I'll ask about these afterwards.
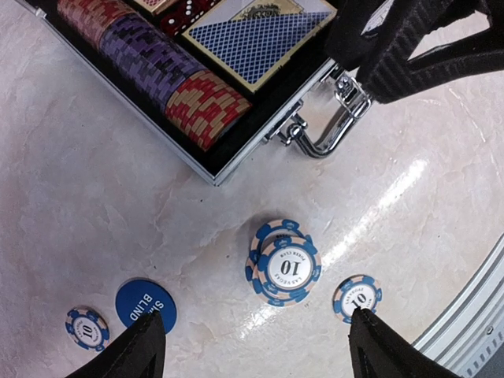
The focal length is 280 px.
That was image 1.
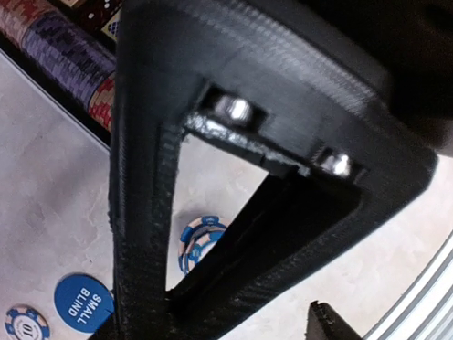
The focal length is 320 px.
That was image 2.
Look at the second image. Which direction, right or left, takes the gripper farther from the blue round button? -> Right
